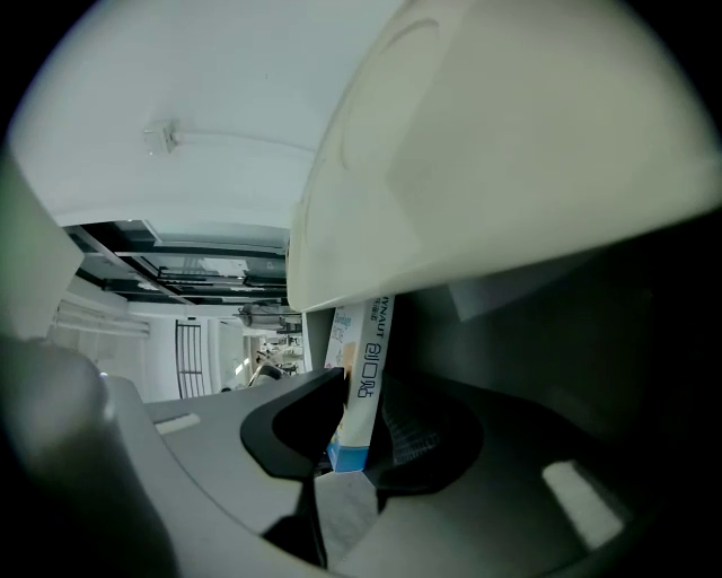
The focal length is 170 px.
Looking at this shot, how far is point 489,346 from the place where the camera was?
3.02 inches

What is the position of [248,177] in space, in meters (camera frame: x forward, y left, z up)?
(0.415, 0.361, 0.335)

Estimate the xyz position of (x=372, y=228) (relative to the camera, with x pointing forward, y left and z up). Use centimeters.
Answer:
(6.4, -0.3, 2.2)

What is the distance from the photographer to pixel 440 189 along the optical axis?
0.038 meters

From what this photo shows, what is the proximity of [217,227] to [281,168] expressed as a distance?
1051 mm

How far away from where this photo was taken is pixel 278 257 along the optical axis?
4.895 ft

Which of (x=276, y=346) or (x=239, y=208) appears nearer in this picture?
(x=239, y=208)

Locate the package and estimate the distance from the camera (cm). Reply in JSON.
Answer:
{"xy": [363, 373], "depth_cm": 9.9}

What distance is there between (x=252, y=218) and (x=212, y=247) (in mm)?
1068

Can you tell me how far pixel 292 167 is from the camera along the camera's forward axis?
423mm

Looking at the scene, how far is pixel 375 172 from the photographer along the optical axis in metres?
0.062

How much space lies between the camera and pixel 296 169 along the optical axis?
43.4 cm

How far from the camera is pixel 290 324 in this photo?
2985 millimetres

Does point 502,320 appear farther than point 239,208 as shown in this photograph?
No

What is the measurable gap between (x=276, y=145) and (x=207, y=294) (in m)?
2.998

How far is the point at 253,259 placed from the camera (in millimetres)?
1396

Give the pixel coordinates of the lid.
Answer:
(508, 147)

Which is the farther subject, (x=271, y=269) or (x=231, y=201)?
(x=271, y=269)

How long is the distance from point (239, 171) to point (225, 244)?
47.62 inches
